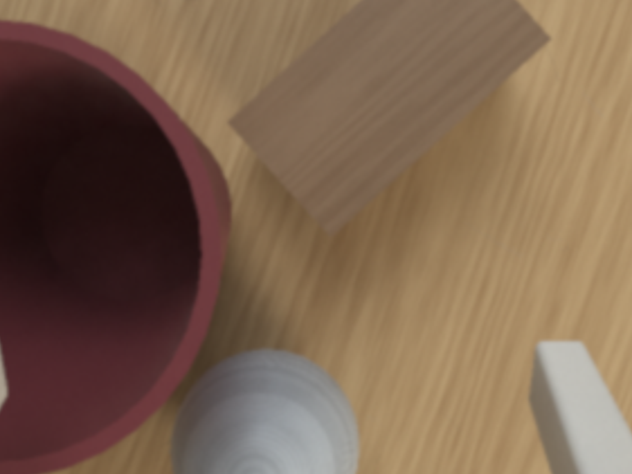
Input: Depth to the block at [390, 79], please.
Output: About 16.9 cm
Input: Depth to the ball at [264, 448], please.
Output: About 17.8 cm
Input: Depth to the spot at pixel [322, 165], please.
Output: About 17.2 cm
